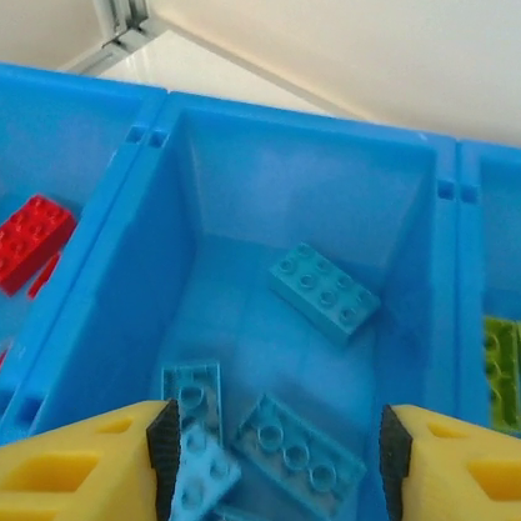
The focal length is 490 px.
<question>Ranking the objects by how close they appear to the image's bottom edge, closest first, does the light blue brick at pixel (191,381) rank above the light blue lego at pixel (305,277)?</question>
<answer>yes</answer>
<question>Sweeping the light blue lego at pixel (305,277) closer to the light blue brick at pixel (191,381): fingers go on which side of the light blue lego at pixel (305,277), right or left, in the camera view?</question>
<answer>right</answer>
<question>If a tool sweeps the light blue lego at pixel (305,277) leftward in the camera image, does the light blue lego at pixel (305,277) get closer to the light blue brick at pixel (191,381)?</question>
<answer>yes</answer>
